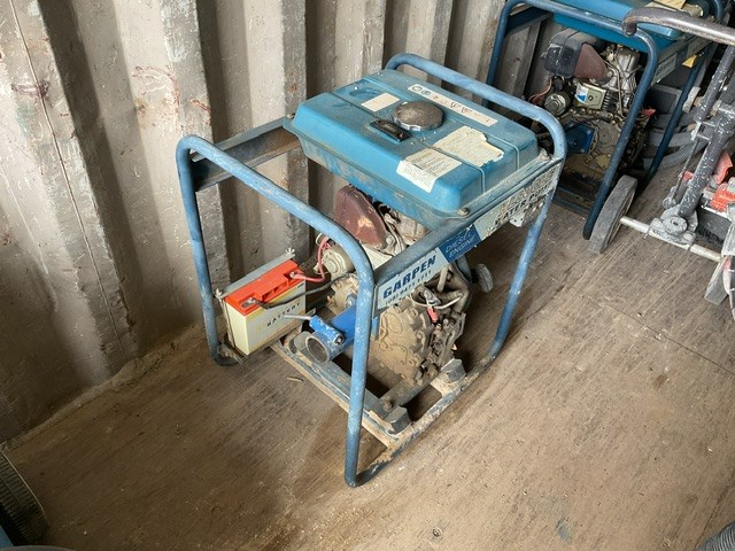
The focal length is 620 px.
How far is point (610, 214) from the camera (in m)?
1.869
